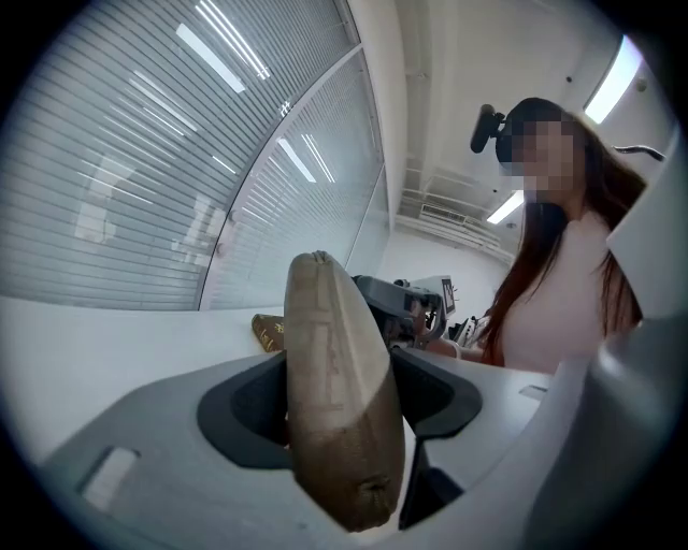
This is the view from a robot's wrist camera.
Input: camera to the point at (440,239) longer than camera to the point at (275,285)? Answer yes or no.
Output: Yes
Input: camera to the point at (462,318) longer than camera to the point at (203,244)? Answer yes or no.
Output: Yes
Input: camera to the point at (246,261) longer than camera to the point at (419,155)? Answer yes or no.
Output: No
Input: What distance is the point at (350,244) from the camera at? Report lengths in metres. Digits only.
Output: 1.37
